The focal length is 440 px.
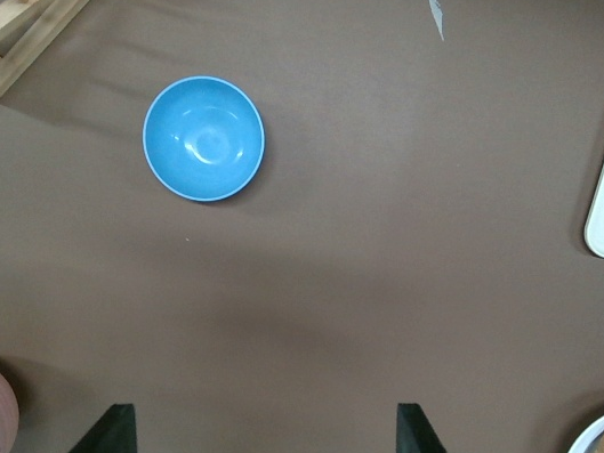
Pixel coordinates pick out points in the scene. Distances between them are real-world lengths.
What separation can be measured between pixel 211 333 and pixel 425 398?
294 millimetres

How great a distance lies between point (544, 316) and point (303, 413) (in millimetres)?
336

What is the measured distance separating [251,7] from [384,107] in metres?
0.193

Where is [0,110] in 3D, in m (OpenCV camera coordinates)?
(-0.367, -0.142, 0.535)

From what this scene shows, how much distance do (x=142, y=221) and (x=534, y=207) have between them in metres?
0.485

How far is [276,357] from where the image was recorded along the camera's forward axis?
0.570 metres

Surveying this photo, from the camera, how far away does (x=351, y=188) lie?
0.544 metres

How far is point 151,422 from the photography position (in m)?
0.582

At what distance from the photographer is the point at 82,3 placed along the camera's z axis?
51.3cm

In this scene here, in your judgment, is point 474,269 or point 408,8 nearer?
point 408,8

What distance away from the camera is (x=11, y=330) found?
569mm

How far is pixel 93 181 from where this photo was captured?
1.789 feet

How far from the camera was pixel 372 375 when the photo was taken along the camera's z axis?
0.572 metres

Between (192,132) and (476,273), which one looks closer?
(192,132)

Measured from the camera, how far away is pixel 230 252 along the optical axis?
554 mm

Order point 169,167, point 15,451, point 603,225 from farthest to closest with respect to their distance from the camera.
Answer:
1. point 15,451
2. point 603,225
3. point 169,167

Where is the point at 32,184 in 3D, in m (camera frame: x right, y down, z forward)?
(-0.337, -0.053, 0.546)

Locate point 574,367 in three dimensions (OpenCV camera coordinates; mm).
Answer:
(355, 184, 568)

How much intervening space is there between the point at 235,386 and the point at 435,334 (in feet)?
0.884

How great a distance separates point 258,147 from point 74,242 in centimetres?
26.9

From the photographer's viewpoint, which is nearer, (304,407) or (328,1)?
(328,1)

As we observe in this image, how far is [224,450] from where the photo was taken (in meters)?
0.586

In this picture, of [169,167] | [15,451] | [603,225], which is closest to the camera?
[169,167]
